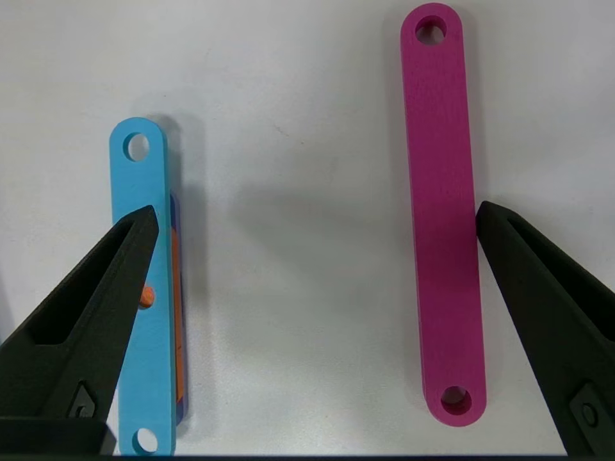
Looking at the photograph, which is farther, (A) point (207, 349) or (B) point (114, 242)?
(A) point (207, 349)

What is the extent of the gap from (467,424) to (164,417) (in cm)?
9.6

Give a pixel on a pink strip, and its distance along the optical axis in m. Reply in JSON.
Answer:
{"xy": [441, 218], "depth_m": 0.127}

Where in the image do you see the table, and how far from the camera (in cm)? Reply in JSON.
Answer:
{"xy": [317, 210], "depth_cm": 13.9}

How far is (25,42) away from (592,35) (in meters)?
0.194

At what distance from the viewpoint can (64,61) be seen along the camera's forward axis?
151 mm

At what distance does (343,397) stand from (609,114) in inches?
4.67

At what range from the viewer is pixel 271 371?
143 millimetres

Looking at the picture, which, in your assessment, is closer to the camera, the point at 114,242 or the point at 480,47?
the point at 114,242

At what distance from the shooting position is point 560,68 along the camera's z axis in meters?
0.128

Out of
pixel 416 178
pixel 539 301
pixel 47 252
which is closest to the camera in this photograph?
pixel 539 301

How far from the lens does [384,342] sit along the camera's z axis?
0.137 metres

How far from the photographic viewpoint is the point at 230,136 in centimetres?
14.3

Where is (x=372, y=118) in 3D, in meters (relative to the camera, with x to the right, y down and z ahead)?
(0.021, -0.036, 0.136)

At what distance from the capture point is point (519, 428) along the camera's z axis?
0.132m

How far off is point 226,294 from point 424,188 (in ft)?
0.244

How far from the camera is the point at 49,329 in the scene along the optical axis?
8.2cm

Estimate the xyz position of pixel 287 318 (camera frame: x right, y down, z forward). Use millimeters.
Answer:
(-7, 30, 142)

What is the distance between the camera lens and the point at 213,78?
0.143 meters
